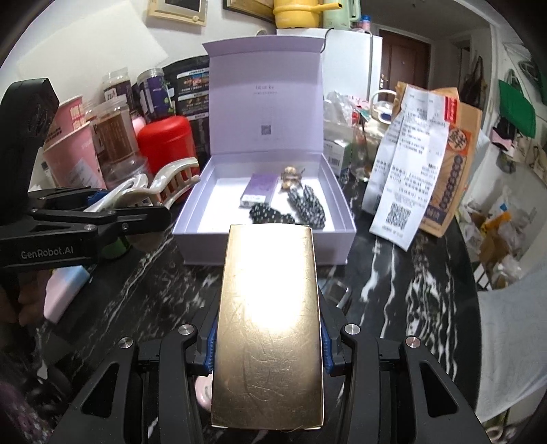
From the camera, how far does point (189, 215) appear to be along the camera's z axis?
11.36 inches

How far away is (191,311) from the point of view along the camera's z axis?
0.23m

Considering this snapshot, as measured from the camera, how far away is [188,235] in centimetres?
23.7

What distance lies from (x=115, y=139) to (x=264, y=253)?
308 mm

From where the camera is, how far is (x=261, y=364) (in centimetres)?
7.1

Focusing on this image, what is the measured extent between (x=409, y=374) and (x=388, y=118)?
50.2 cm

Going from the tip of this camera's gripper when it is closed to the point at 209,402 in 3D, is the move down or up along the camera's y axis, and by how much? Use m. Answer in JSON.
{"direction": "down", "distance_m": 0.112}

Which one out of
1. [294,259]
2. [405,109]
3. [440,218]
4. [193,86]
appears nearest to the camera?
[294,259]

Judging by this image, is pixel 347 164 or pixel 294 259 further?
pixel 347 164

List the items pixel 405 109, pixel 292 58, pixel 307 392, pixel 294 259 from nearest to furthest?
pixel 307 392 → pixel 294 259 → pixel 405 109 → pixel 292 58

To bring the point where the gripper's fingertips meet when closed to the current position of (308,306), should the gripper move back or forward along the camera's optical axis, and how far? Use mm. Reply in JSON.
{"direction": "back", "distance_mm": 42}

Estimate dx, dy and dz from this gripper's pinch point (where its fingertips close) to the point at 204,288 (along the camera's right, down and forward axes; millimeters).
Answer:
(-82, 32, 119)

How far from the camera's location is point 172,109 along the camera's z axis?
1.072 ft

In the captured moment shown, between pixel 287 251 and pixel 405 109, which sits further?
pixel 405 109

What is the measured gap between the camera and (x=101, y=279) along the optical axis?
0.821 feet

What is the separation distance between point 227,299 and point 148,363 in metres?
0.05

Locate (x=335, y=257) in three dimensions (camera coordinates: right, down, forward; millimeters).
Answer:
(84, 31, 258)

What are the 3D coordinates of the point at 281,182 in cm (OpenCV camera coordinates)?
(2.4, -9.9, 40.1)

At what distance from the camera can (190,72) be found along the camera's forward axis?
0.32 metres

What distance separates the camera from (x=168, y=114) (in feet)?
1.05

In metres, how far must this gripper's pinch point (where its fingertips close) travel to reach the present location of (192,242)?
0.15

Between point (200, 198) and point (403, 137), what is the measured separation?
339 mm

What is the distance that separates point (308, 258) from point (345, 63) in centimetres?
103.5

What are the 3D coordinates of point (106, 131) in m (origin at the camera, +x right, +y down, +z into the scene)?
(-0.247, -0.154, 0.219)

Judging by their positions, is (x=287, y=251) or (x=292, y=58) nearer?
(x=287, y=251)

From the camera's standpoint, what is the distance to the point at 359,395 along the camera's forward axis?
0.04 meters

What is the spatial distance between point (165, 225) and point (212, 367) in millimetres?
106
